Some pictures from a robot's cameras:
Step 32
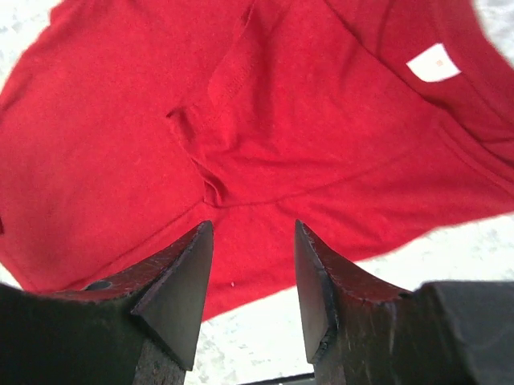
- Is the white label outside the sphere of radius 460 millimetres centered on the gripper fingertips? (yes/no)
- no
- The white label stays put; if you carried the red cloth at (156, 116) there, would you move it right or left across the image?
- right
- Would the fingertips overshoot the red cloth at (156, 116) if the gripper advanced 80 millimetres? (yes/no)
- no
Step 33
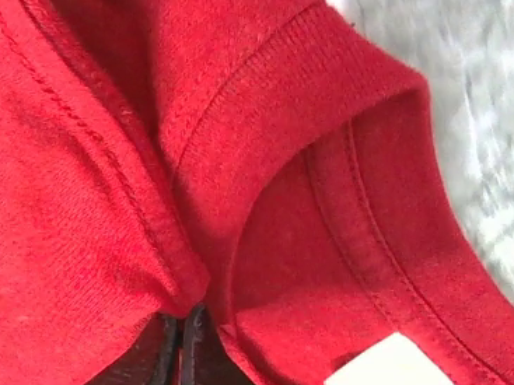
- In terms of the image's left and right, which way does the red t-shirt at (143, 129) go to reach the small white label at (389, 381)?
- right
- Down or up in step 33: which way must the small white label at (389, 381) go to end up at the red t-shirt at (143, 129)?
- up
